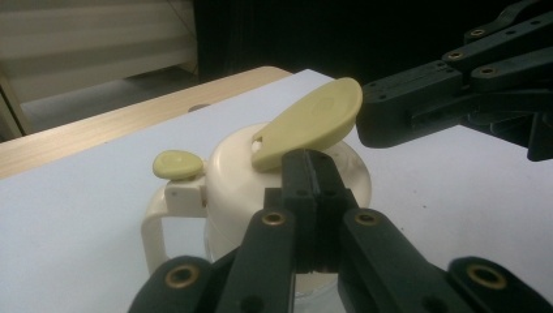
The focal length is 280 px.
far object the surface at [500, 174] vs the surface at [513, 80] = surface at [500, 174]
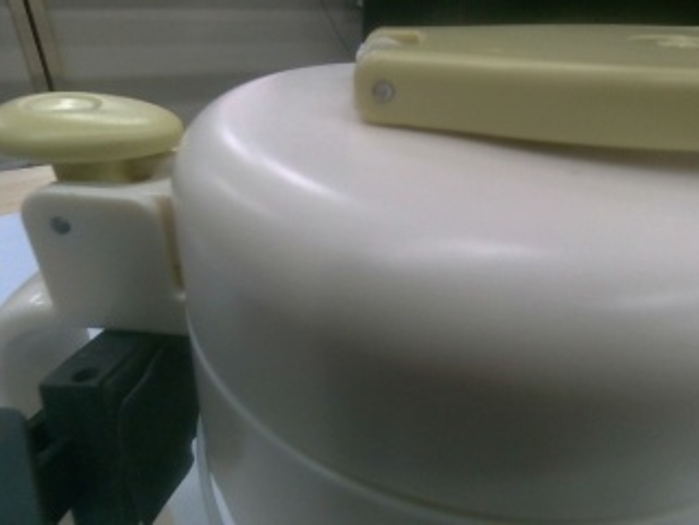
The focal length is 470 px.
far object the surface at [256, 36] vs the surface at [123, 132] = surface at [256, 36]
